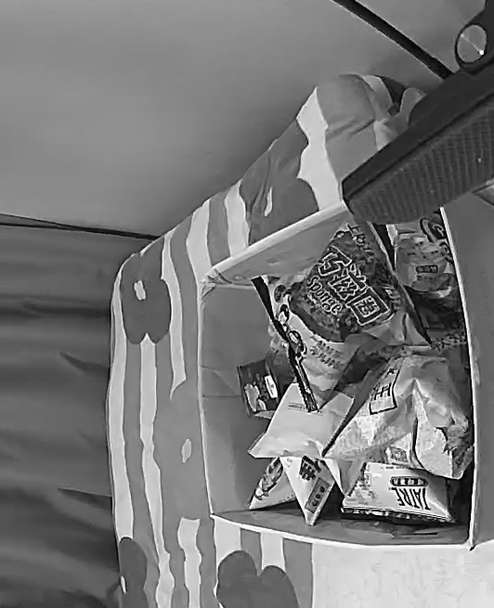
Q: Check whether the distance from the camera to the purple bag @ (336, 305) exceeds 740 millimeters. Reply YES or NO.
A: NO
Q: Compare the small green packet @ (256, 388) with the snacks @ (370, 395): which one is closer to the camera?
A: the snacks
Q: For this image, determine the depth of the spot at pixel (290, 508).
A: approx. 499 millimeters
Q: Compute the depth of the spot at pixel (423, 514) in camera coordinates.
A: approx. 362 millimeters
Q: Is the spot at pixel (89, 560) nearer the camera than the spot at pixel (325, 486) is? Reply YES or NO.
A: NO
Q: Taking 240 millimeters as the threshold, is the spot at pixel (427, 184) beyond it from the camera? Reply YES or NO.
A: NO
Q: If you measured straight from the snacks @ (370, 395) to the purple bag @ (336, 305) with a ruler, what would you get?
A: approx. 62 millimeters
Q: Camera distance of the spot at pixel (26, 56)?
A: approx. 865 millimeters
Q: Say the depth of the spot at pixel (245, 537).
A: approx. 959 millimeters
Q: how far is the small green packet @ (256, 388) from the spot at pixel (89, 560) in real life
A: approx. 1181 millimeters
